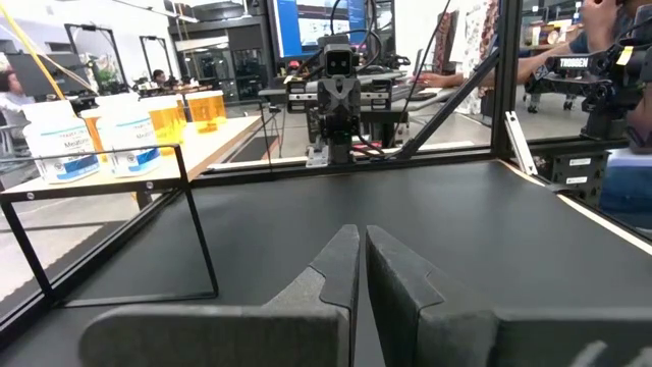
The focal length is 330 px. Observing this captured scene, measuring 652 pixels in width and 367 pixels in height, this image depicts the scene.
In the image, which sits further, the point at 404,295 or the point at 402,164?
the point at 402,164

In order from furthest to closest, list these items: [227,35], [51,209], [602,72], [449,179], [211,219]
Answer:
[227,35] > [51,209] > [602,72] > [449,179] > [211,219]

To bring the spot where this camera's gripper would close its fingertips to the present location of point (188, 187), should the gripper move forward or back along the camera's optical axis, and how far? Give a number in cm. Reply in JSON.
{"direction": "forward", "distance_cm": 23.2}

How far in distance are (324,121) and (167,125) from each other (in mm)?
337

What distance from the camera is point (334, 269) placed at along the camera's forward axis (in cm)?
7.4

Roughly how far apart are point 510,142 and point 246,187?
1.972 ft

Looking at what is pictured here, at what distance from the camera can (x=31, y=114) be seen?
0.342 metres

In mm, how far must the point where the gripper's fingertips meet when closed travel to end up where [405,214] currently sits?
438

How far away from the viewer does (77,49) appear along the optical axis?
12.607 feet

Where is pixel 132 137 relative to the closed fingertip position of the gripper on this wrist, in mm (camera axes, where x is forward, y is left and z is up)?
(241, 220, 73)

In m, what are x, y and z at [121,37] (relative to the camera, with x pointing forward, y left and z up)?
(4.168, 2.643, 1.914)

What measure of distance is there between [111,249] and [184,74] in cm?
444.8

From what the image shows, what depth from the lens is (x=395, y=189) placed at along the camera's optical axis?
25.15 inches

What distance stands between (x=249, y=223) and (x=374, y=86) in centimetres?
32.7

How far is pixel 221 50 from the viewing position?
4239 mm

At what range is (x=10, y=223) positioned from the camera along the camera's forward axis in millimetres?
351

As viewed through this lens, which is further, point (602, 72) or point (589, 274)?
point (602, 72)

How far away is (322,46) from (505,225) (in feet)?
1.477

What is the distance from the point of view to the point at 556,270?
0.366 m

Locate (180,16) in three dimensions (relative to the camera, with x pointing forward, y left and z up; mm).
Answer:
(4152, 1877, 2162)

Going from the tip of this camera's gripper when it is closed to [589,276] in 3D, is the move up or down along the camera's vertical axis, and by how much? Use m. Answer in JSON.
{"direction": "down", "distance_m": 0.077}

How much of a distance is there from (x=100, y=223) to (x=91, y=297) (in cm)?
294.6

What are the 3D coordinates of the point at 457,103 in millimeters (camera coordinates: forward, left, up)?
(730, -287, 186)

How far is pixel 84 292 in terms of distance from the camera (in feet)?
1.373

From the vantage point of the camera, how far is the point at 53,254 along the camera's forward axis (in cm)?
237.6

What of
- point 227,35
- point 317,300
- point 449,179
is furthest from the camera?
point 227,35

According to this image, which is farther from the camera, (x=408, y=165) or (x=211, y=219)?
(x=408, y=165)
